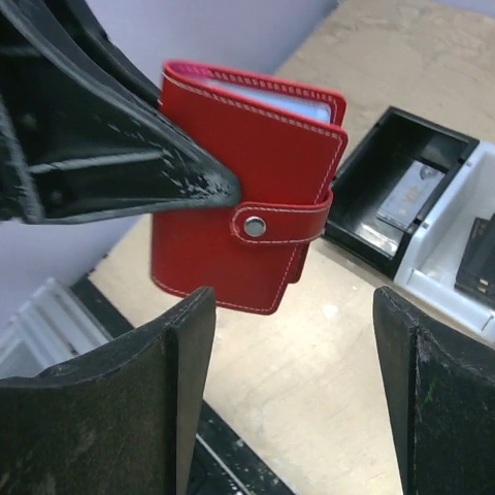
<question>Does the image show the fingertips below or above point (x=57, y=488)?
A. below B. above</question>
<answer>B</answer>
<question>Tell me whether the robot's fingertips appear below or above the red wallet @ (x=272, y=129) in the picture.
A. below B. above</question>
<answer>A</answer>
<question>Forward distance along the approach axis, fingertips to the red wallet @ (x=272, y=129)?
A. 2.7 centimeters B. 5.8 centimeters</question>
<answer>B</answer>
